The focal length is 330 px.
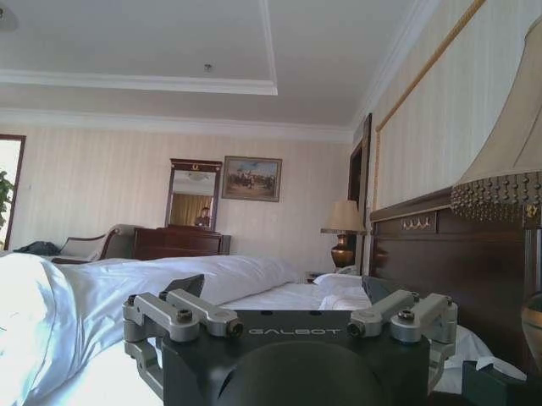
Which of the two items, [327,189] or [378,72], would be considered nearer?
[378,72]

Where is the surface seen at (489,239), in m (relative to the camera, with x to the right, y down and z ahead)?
(0.711, 0.110, 1.059)

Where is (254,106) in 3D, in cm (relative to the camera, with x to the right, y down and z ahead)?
(-16.4, -120.5, 404.9)

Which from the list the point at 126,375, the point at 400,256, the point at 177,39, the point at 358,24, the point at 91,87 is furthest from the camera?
the point at 91,87

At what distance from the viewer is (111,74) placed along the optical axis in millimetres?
3720

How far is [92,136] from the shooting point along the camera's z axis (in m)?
4.75

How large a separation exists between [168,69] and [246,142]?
4.733 ft

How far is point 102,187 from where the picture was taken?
4668mm

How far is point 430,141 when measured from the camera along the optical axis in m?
1.74

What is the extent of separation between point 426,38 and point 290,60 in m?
1.26

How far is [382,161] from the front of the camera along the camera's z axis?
274.3 centimetres

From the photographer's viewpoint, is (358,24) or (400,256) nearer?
(400,256)

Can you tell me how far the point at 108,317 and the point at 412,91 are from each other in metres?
2.09

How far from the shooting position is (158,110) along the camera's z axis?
440.9 centimetres

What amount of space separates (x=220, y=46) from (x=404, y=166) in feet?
6.43

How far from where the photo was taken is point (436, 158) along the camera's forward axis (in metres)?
1.64

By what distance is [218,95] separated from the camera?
3783 millimetres

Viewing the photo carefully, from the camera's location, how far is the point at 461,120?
1.41m

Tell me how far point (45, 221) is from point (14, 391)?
183.68 inches

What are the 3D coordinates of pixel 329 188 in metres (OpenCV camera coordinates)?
(0.816, -0.232, 4.444)

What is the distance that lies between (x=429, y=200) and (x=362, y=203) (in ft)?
5.99

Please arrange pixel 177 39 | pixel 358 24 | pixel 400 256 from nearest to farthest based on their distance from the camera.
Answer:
pixel 400 256
pixel 358 24
pixel 177 39

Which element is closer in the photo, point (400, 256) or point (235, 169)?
point (400, 256)
